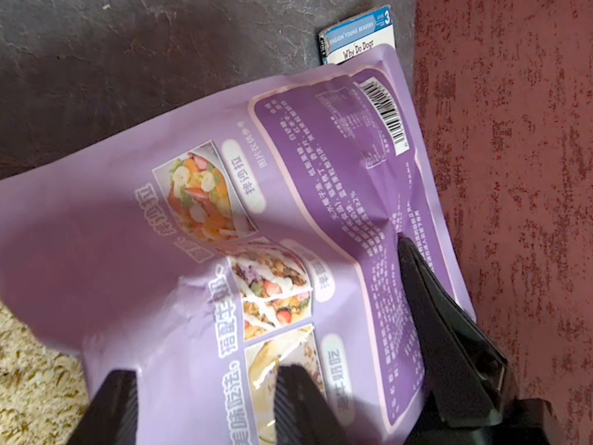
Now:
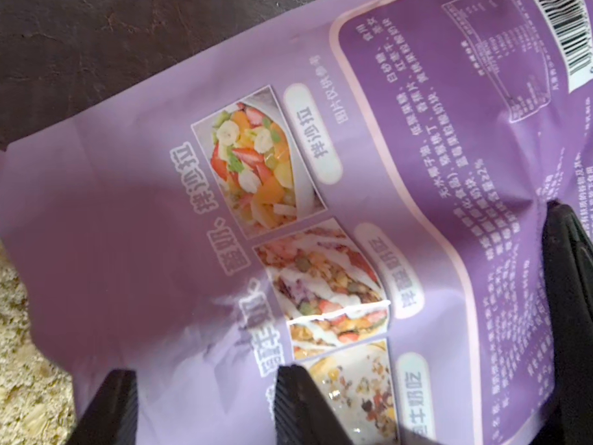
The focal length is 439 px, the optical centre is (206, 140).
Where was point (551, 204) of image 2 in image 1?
moved
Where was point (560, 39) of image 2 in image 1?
moved
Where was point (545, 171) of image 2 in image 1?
moved
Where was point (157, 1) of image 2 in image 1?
[173, 28]
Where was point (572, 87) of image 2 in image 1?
moved
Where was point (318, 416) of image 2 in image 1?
on the gripper
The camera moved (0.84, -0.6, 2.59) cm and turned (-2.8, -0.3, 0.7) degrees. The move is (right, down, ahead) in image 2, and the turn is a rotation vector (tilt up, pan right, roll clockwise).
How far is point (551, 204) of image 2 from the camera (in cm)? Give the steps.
Match in image 1: it moved, so can't triangulate
Depth ≈ 15.5 cm
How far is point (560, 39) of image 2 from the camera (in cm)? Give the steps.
Match in image 1: it moved, so can't triangulate
Depth ≈ 15.0 cm
